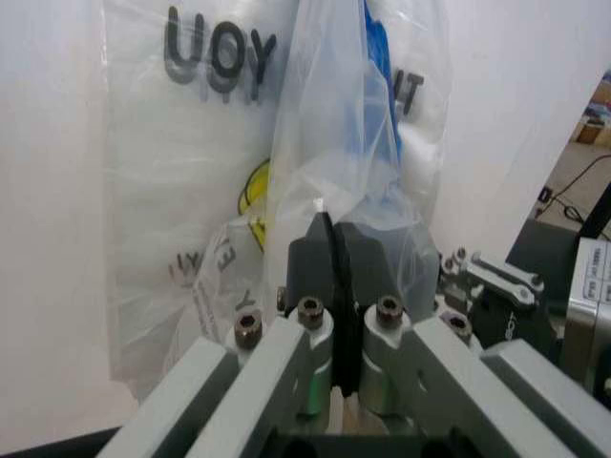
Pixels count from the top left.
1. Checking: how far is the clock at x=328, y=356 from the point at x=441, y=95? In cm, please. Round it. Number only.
not in this picture
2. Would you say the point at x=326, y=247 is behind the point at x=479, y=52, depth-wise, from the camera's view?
no
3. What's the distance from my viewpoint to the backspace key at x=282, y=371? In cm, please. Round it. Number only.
backspace key not found
